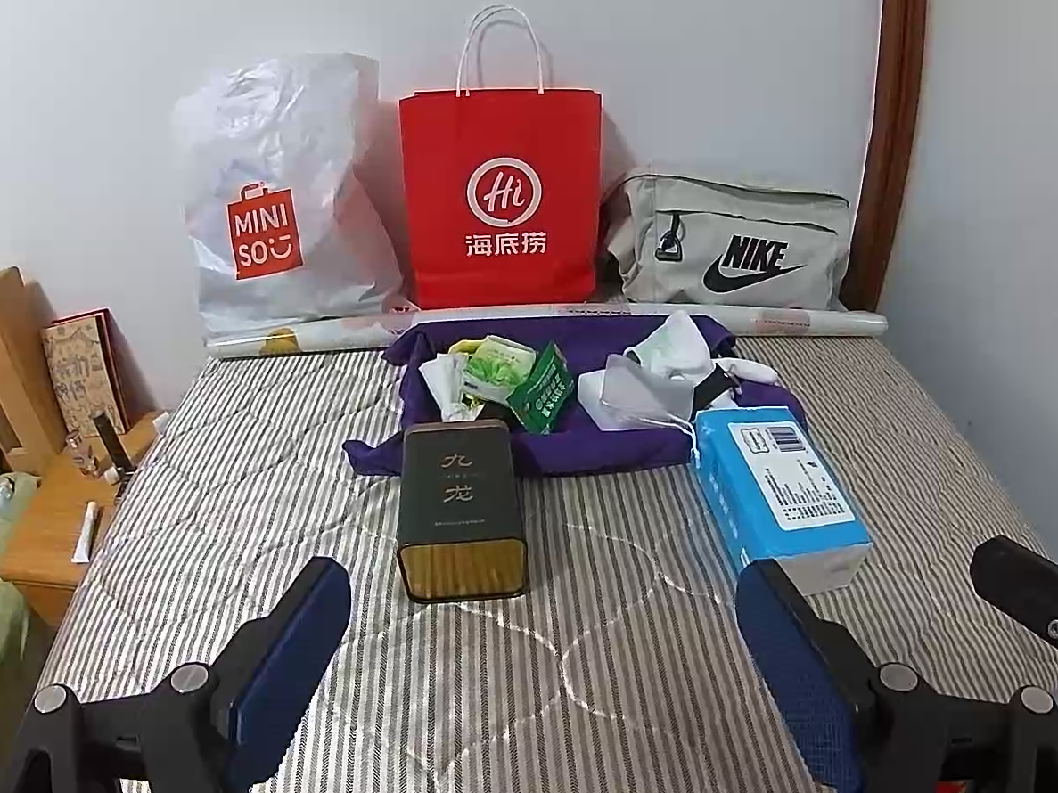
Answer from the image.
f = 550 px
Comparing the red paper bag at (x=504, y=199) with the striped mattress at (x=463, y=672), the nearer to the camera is the striped mattress.
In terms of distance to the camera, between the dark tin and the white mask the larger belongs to the white mask.
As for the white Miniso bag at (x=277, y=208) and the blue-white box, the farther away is the white Miniso bag.
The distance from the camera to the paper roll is 64.7 centimeters.
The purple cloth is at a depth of 43.9 centimeters.
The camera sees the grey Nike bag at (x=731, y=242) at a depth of 62.9 centimeters.
